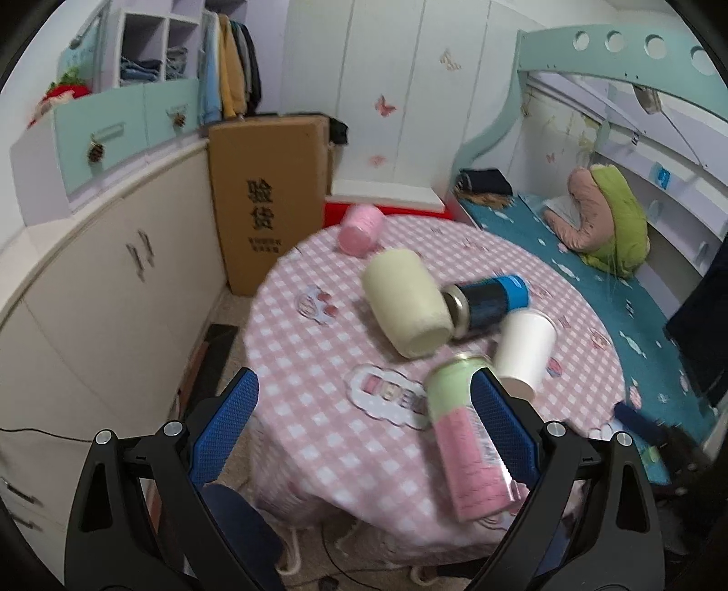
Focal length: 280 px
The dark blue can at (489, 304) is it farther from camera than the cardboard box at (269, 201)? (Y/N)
N
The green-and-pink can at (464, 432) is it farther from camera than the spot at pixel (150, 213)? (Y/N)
N
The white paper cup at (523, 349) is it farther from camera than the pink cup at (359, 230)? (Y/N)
N
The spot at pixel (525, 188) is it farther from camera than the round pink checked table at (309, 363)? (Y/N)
Y
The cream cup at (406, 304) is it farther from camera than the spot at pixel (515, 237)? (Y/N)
N
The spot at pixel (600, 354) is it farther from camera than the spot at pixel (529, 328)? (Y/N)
Y
